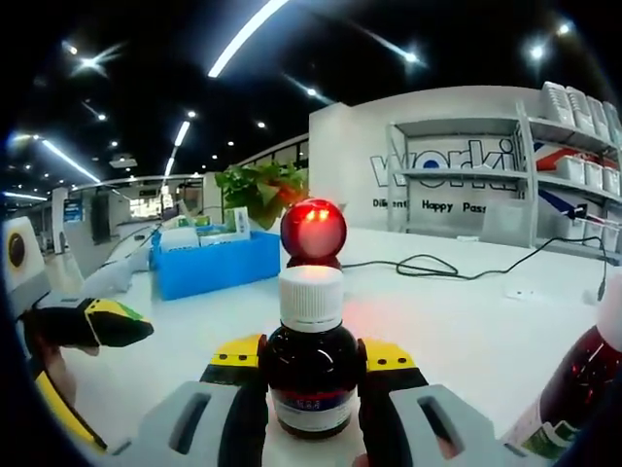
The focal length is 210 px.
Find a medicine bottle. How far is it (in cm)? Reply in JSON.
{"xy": [311, 366], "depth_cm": 7.4}
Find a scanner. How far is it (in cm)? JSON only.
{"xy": [313, 233], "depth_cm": 26.3}
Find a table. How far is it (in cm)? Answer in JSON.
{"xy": [467, 331], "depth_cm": 16.6}
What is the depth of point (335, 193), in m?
2.985
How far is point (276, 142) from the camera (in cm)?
485.5
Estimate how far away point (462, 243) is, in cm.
64.6
